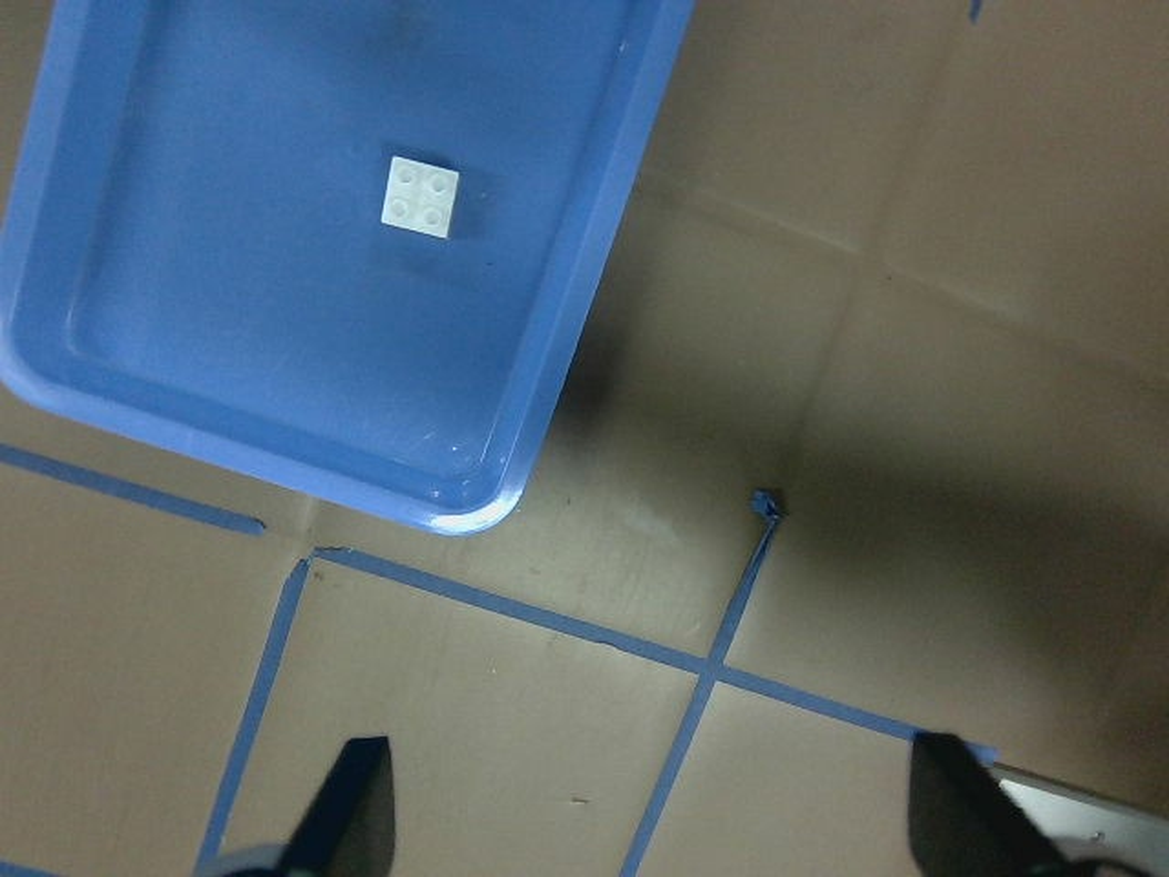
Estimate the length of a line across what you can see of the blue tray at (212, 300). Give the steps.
True size ≈ 25.9 cm
Edges: (34, 101), (598, 277)
Size in the image = √((598 - 34)² + (277 - 101)²) = 591 px
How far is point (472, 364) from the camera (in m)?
0.449
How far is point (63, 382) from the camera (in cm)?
39.1
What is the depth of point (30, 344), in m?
0.393
